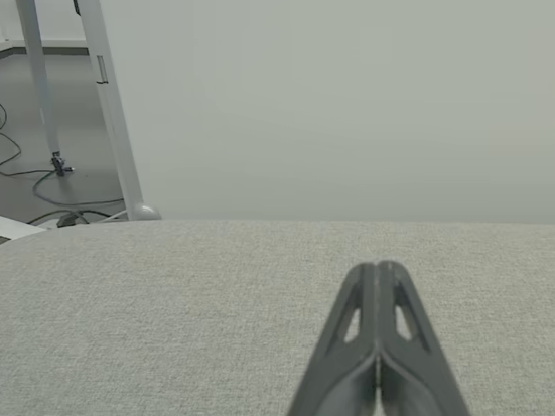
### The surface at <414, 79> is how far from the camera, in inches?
21.0

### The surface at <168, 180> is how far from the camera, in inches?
24.7

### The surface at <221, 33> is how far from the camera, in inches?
21.4

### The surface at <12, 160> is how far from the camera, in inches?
63.2

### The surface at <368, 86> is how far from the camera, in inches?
21.4

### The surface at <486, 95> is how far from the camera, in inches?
20.8

